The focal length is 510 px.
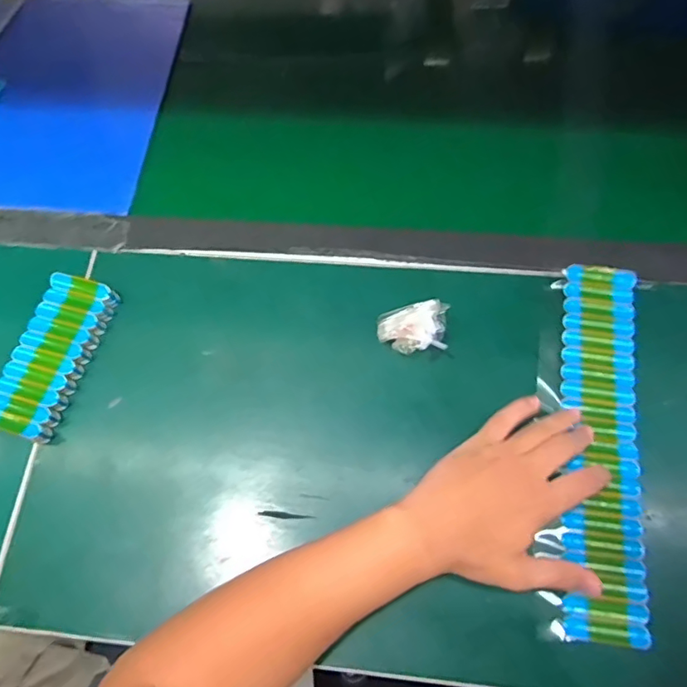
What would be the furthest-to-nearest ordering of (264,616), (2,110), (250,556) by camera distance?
1. (2,110)
2. (250,556)
3. (264,616)

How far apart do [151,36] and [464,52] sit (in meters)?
0.479

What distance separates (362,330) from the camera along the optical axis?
0.485m

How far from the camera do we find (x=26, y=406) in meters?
0.455

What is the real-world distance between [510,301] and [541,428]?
130mm

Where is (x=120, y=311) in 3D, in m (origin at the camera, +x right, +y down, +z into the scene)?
(-0.219, -0.031, 0.506)

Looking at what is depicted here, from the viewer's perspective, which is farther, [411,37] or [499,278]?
[411,37]

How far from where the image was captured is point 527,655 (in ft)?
1.275

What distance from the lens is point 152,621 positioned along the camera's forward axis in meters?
0.400

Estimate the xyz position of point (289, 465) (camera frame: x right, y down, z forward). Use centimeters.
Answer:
(-4.7, 10.5, 44.3)

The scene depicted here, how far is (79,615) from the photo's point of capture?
40.3 cm

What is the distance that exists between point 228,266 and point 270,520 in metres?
0.247

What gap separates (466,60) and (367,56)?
0.169m

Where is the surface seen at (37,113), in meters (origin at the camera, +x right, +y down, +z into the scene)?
(-0.364, -0.274, 0.614)

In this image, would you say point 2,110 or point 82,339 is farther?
point 2,110

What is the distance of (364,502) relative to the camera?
1.407 ft

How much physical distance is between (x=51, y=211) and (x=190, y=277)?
18.5cm

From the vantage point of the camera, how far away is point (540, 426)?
1.362 feet

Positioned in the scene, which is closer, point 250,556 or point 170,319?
point 250,556

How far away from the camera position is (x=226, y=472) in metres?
0.444

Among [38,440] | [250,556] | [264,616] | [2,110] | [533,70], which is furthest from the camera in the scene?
[533,70]

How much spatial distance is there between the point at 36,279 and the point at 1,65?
312 mm

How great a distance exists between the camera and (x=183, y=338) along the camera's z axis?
0.494 metres
